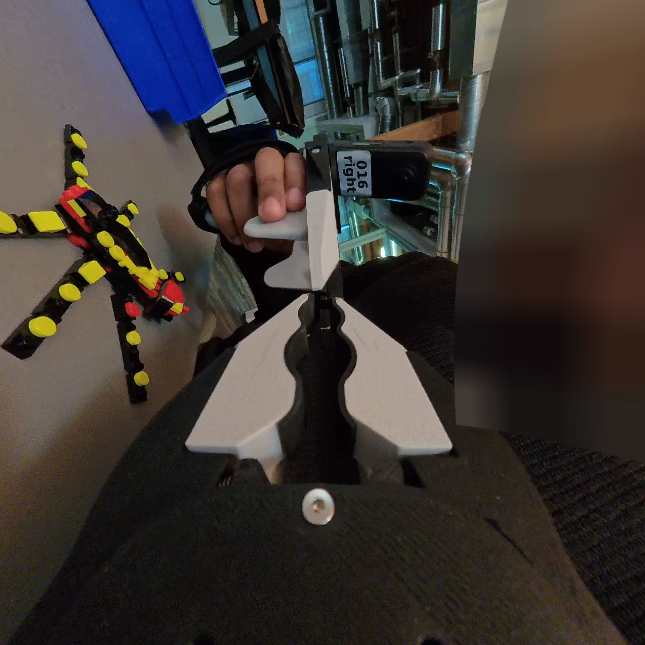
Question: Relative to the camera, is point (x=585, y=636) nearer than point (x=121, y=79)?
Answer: yes

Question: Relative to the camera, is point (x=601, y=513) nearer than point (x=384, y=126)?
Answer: yes

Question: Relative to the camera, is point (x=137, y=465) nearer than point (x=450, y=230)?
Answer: yes

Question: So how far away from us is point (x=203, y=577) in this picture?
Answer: 0.042 m

